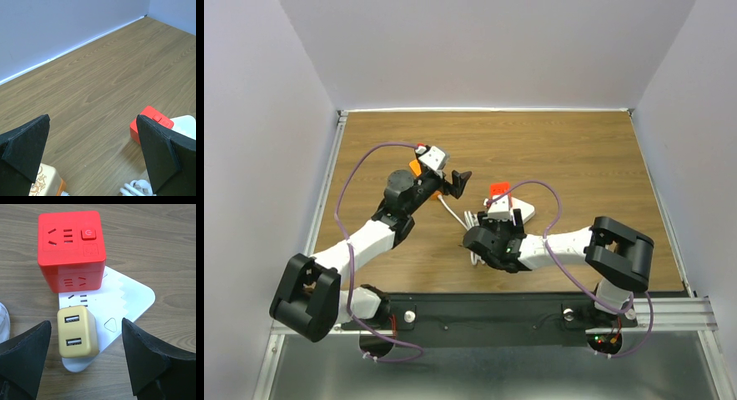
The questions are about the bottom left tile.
gripper lateral delta to the red cube socket at pixel column 71, row 249 - Left 12 millimeters
the red cube socket at pixel column 71, row 249 depth - 141 millimeters
the white power strip at pixel column 127, row 296 side relative to gripper (left/right) - Right
hand lateral shift for the yellow two-port USB charger plug at pixel column 78, row 332 - Left 6 millimeters
jaw tips to the white power strip at pixel column 127, row 296 forward along the gripper's axis - 53 millimeters
